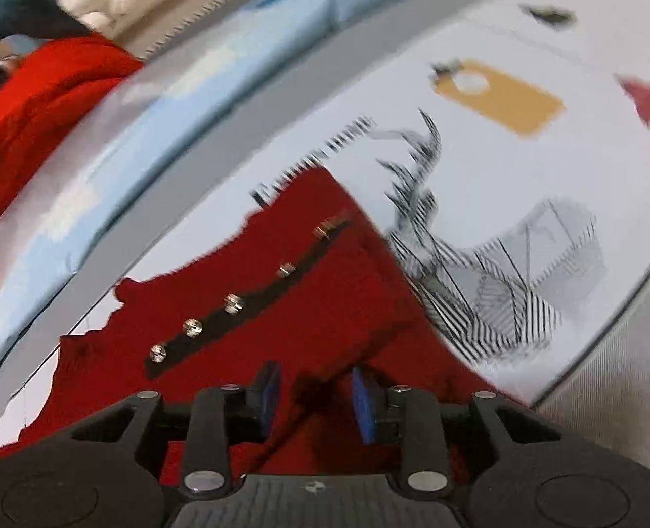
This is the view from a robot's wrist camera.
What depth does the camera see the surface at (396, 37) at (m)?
0.373 m
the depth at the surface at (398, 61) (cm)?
34.5 cm
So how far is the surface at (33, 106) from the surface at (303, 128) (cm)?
44.5 cm
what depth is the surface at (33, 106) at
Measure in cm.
41.7 cm
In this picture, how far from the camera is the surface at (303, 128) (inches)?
13.7 in
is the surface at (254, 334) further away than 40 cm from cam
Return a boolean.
False
